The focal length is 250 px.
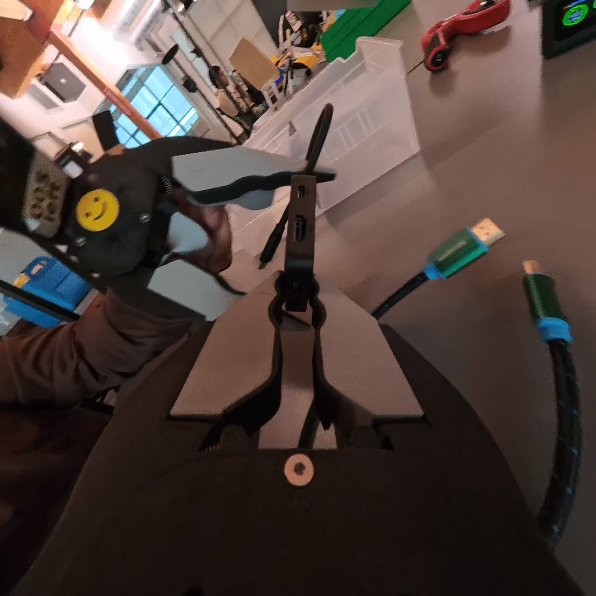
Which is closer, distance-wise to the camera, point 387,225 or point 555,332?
point 555,332

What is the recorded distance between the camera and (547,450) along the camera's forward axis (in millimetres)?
108

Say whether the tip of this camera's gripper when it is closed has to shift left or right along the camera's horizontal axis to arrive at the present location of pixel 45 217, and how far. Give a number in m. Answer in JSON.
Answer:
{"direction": "left", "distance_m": 0.135}

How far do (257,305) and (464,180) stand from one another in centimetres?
23.4

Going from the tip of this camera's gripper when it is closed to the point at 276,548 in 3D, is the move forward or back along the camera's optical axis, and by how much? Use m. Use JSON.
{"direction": "back", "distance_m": 0.113}

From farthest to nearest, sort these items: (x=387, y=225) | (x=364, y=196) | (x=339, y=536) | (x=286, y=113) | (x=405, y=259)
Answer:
(x=286, y=113) → (x=364, y=196) → (x=387, y=225) → (x=405, y=259) → (x=339, y=536)

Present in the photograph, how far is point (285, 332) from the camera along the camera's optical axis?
0.835 ft

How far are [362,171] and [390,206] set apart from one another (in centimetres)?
7.2

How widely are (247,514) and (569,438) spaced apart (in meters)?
0.133

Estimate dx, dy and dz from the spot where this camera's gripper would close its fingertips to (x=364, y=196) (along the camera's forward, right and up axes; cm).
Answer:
(15.8, 8.3, 11.2)

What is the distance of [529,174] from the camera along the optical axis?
0.621 ft

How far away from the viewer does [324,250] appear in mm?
297

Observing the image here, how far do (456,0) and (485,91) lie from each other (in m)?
0.474

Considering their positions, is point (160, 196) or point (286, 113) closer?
point (160, 196)

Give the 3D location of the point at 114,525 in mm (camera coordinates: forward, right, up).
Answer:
(43, -31, -39)

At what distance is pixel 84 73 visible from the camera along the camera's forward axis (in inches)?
147.75

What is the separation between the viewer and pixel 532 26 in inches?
11.78

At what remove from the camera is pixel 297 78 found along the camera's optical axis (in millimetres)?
1181

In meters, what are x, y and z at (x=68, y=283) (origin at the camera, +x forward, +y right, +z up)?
(1.606, -1.477, 0.095)

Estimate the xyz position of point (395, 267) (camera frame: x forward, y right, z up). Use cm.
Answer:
(21.6, 8.5, 2.6)

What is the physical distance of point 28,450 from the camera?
0.951 feet

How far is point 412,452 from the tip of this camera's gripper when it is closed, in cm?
11.1

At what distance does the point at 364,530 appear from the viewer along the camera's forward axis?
0.042 metres

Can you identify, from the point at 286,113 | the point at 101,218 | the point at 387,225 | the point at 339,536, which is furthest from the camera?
the point at 286,113

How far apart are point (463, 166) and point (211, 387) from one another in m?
0.288

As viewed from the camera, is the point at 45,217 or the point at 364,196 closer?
the point at 45,217
